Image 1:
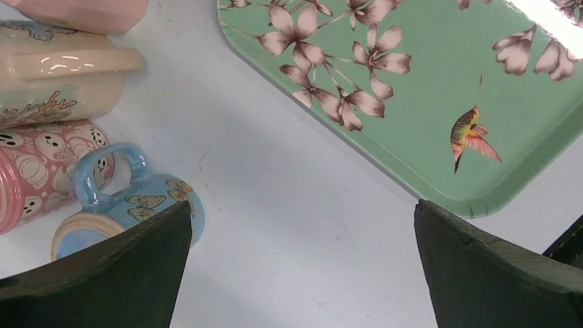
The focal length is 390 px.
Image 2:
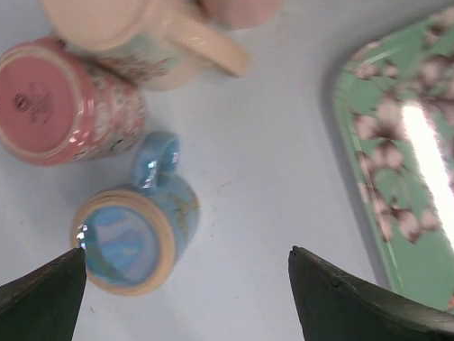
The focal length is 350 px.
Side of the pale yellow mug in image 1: left.
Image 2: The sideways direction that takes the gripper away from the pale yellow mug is right.
